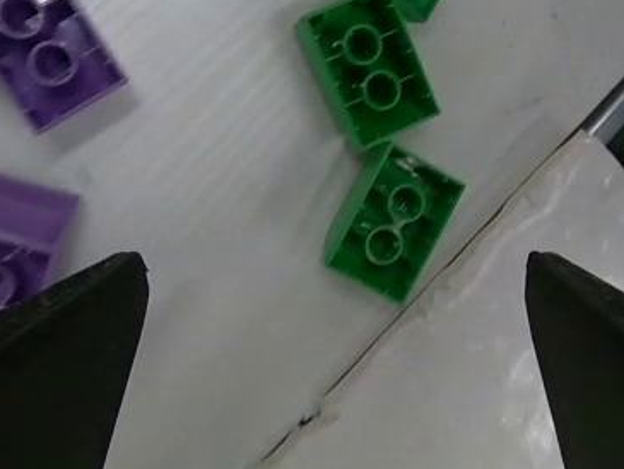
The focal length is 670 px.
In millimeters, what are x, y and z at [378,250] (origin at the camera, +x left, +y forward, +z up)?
(-23, 232, -5)

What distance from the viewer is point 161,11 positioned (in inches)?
8.80

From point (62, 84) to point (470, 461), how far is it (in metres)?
0.200

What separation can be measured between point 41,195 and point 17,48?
0.148 ft

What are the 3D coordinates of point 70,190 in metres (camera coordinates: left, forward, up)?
(0.080, 0.227, 0.015)

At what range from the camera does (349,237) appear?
23.0cm

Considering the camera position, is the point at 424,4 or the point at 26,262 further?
the point at 424,4

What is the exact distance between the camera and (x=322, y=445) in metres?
0.251

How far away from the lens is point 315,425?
25.2cm

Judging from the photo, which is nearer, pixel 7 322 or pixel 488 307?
pixel 7 322

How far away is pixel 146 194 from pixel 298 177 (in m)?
0.053

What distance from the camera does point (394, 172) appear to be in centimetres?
22.9

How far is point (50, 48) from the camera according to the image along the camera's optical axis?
0.201m

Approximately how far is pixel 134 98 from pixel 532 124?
5.81 inches

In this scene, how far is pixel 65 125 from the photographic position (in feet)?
0.733

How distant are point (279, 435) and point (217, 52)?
140 millimetres

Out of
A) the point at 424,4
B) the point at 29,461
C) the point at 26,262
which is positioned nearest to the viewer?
the point at 29,461

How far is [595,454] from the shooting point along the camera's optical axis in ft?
0.345

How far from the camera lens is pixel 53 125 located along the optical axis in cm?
20.2

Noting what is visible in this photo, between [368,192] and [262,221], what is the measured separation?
3.9 centimetres

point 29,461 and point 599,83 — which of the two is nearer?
point 29,461

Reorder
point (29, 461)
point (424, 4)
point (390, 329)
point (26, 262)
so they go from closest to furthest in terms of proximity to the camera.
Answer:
point (29, 461) < point (26, 262) < point (424, 4) < point (390, 329)

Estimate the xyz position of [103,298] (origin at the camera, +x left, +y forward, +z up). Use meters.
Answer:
(0.039, 0.130, -0.012)
